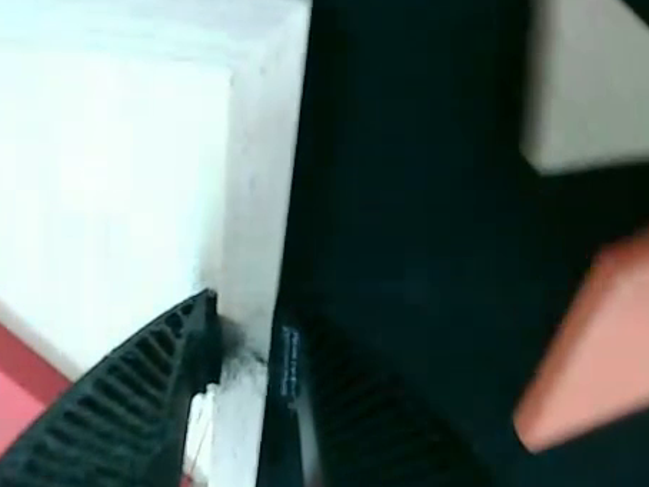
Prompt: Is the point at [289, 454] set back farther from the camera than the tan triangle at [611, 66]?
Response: Yes

